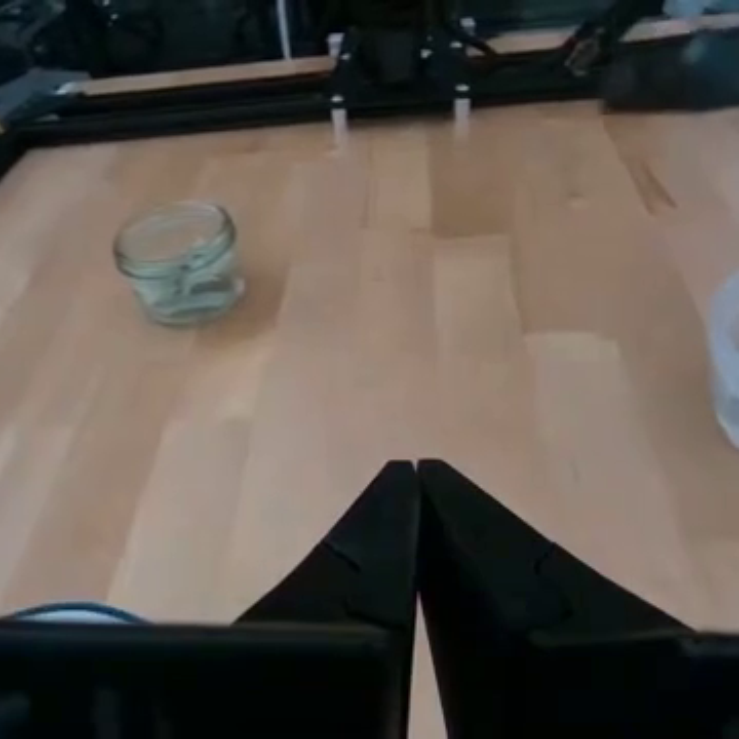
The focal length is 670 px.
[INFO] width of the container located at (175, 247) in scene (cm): 6.3
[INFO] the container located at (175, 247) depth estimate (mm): 388
